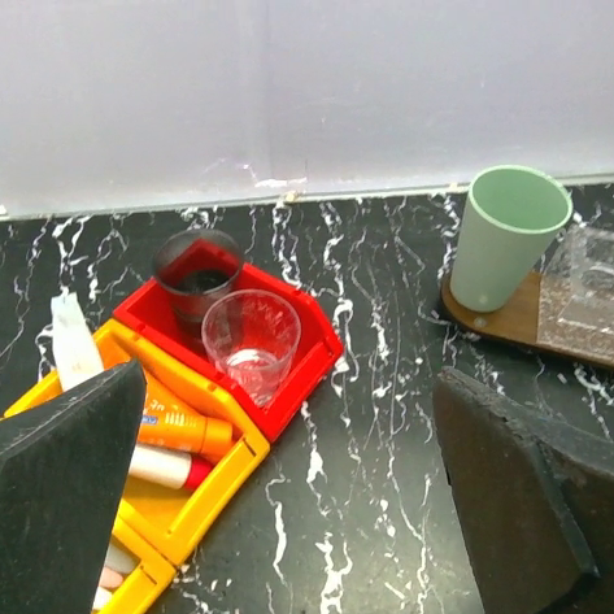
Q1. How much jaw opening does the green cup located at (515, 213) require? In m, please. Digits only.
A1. 0.078

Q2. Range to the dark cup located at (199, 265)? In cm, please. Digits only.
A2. 50.4

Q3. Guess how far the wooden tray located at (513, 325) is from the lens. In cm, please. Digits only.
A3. 51.4

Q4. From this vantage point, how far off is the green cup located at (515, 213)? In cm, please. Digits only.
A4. 49.0

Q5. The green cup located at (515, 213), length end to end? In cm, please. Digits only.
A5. 13.8

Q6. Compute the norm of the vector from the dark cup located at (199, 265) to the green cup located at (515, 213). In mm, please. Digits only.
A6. 312

